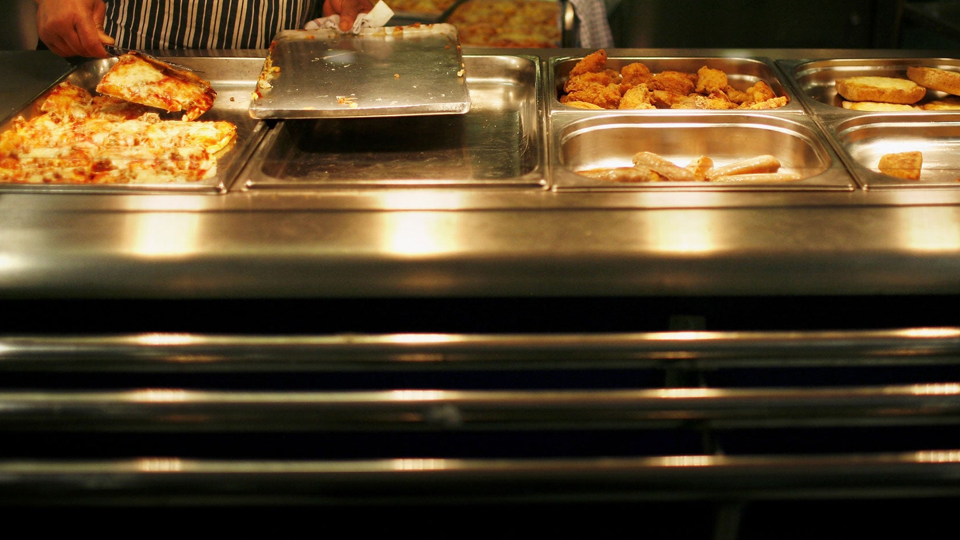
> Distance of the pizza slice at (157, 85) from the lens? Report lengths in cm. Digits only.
160.4
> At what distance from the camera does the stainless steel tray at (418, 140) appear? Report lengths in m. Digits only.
1.598
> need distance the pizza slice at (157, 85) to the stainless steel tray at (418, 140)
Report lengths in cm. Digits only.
29.5
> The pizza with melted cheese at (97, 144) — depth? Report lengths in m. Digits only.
1.513
